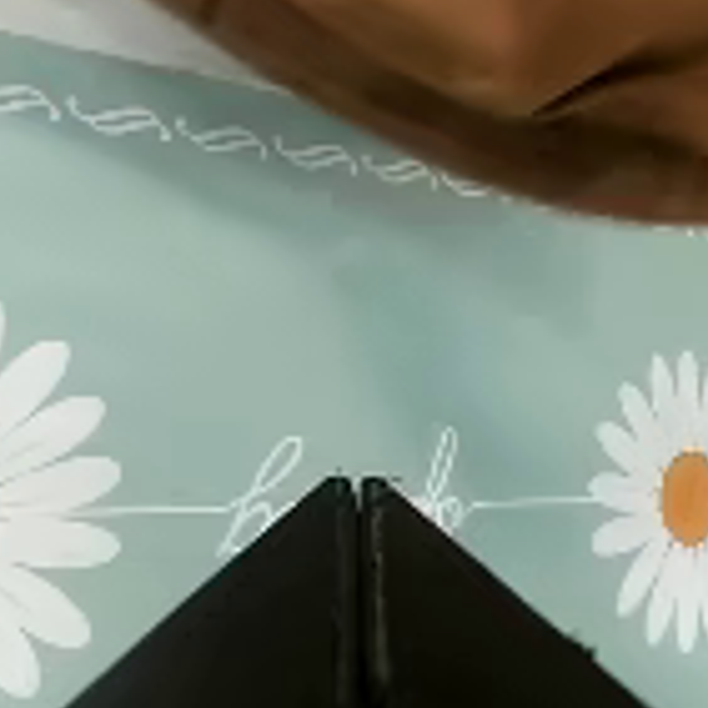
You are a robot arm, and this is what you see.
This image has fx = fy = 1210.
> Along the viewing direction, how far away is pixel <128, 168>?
~14.0in
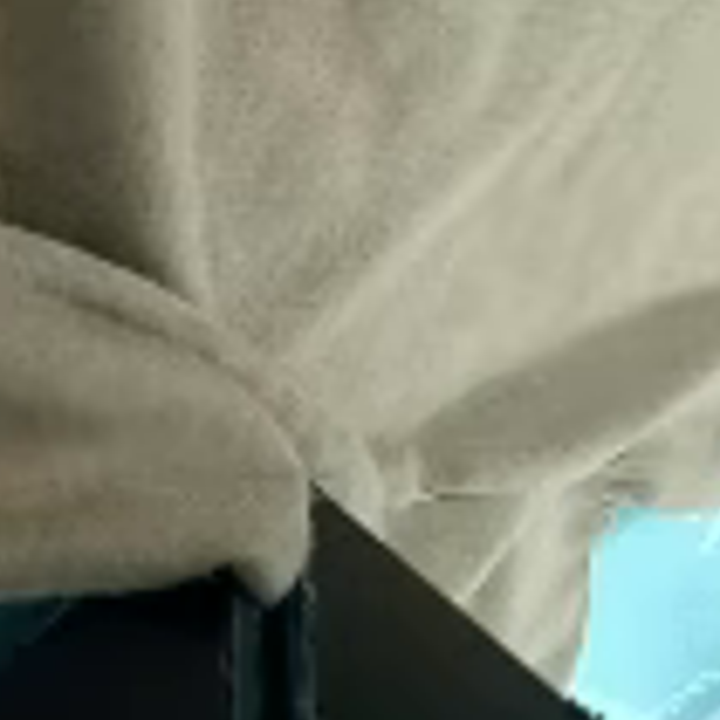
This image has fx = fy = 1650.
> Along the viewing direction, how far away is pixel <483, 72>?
~8.5in
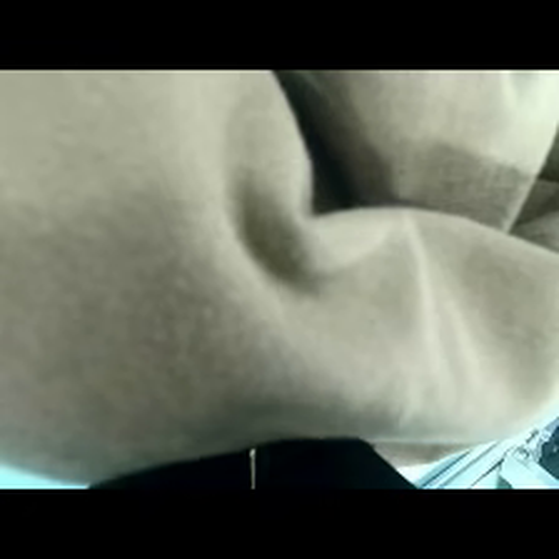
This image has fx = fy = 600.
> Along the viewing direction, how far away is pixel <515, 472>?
~18.5in
